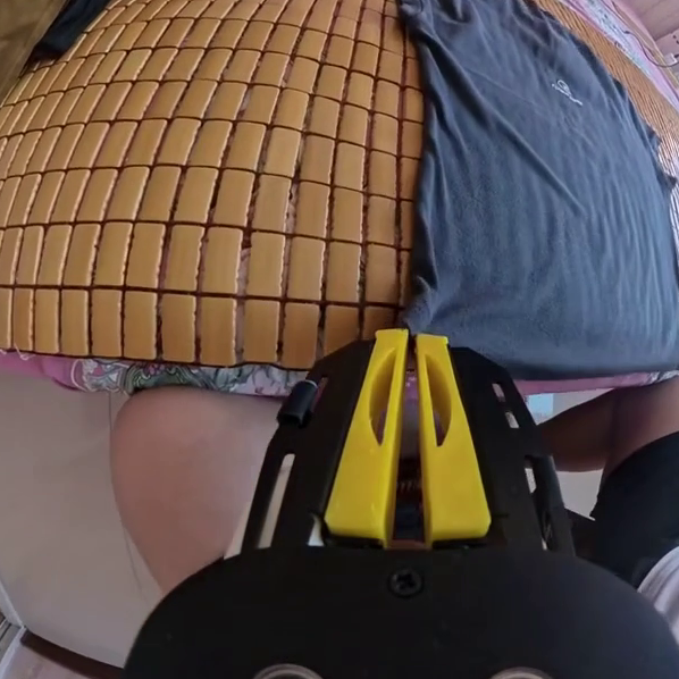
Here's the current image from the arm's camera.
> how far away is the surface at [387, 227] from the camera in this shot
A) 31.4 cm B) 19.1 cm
B
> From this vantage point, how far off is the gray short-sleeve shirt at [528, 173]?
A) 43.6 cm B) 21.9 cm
B
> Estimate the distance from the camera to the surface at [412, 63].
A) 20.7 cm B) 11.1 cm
A
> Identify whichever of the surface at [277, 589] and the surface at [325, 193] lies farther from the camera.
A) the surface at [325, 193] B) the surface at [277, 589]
A
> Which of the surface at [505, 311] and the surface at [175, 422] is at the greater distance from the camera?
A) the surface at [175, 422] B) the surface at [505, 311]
B
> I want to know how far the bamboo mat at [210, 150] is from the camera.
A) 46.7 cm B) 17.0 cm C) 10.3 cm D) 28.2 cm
B
